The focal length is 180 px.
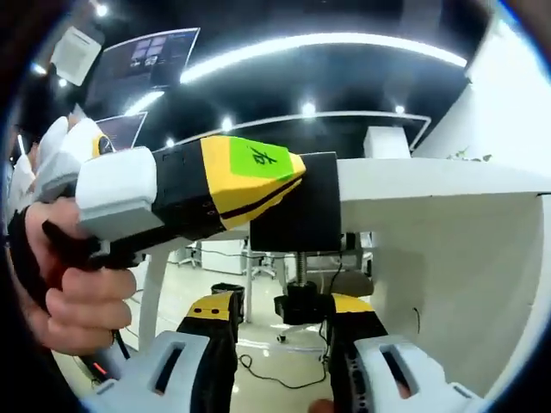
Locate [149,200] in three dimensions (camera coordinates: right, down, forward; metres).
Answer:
(-0.040, -0.002, 0.043)

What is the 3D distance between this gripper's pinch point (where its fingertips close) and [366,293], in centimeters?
84.6

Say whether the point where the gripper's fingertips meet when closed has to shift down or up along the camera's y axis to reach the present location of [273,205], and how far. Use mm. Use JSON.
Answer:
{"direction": "up", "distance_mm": 56}

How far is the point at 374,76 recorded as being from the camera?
1.935m

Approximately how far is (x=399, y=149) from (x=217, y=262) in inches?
146.85

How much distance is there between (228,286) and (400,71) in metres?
3.400

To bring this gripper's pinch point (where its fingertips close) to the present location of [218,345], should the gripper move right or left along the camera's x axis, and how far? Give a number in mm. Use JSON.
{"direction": "left", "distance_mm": 38}

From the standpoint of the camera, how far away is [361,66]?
1820 millimetres

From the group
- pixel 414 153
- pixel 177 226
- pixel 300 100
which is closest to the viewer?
pixel 177 226

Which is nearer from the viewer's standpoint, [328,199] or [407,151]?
[328,199]

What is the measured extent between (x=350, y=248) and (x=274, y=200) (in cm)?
58.7

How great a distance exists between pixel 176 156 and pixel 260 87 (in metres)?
3.041

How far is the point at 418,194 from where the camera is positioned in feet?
0.268

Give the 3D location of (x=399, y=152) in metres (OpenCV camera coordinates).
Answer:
(2.033, -0.957, 2.634)

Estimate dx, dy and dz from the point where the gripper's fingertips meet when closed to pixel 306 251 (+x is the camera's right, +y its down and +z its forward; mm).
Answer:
(0, -33, -39)

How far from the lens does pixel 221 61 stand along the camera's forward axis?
154.5 centimetres

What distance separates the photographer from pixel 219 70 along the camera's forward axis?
1981mm

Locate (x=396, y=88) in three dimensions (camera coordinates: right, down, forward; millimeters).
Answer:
(1801, -1910, 2039)

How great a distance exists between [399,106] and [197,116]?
379.2 cm

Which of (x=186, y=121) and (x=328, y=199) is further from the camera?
(x=186, y=121)

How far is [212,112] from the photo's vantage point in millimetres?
2902

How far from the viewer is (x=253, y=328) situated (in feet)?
3.587

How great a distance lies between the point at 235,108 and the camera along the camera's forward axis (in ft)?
9.481

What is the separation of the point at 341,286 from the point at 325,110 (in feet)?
9.947

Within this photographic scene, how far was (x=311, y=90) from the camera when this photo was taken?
8.111 ft

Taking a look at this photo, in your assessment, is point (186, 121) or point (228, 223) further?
point (186, 121)

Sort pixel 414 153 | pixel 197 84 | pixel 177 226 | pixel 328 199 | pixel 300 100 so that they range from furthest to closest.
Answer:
pixel 414 153, pixel 300 100, pixel 197 84, pixel 328 199, pixel 177 226
